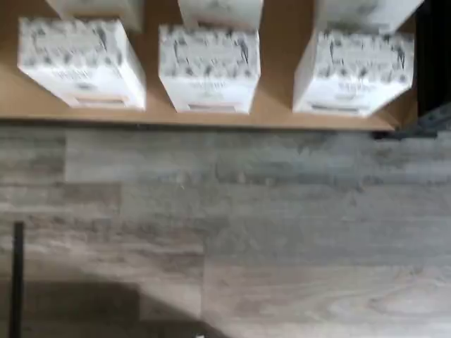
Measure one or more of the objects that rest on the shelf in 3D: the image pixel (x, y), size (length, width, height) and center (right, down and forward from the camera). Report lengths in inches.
- white patterned box: [92, 63]; [5.0, 2.6, 7.4]; [-7.2, -5.3, 23.8] in
- white patterned box: [338, 72]; [4.9, 2.5, 7.4]; [6.5, -4.8, 23.8] in
- white patterned box: [201, 70]; [4.8, 2.6, 7.3]; [-0.8, -4.9, 23.8] in

